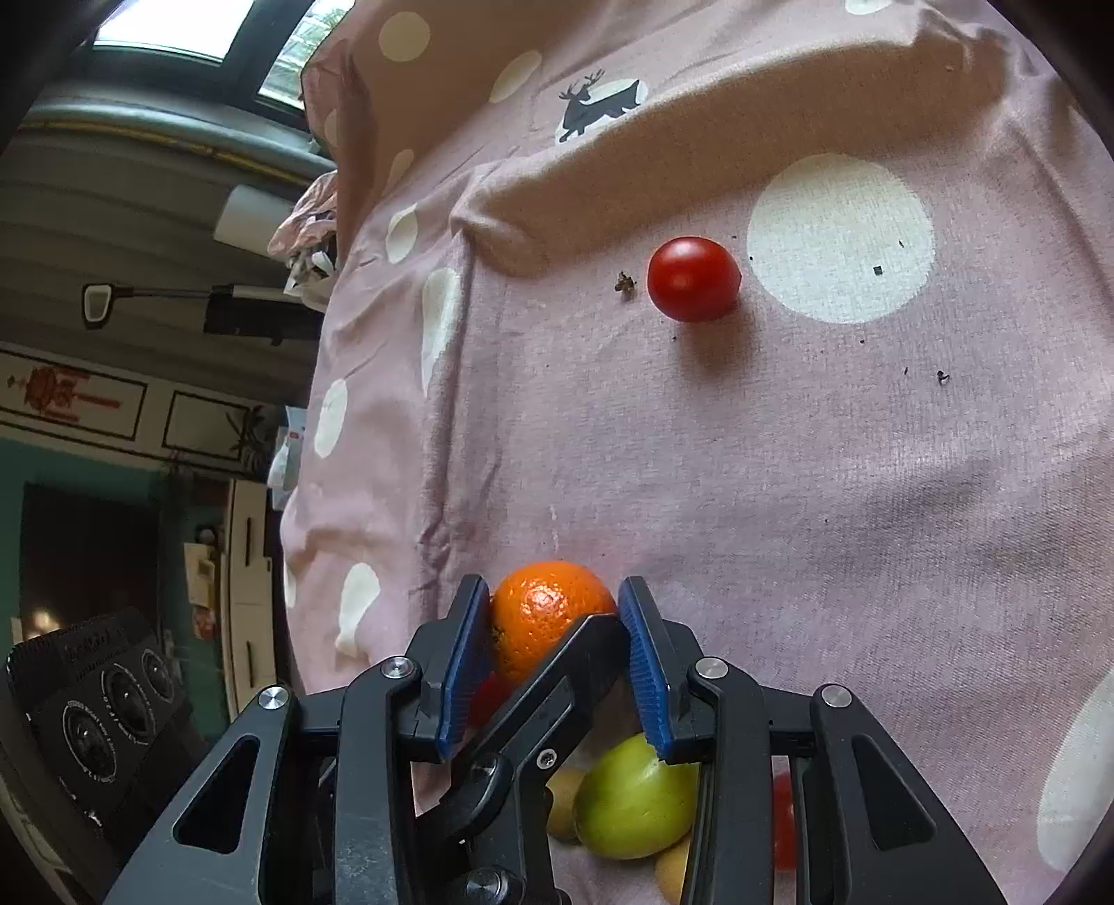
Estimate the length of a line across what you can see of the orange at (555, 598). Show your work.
Physical size ≈ 3.4 cm
Endpoints: (494, 645), (590, 572)
Size in the image = √((590 − 494)² + (645 − 572)²) = 121 px
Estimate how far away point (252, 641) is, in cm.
148.8
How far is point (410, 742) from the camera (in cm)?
6.3
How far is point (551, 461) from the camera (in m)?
0.16
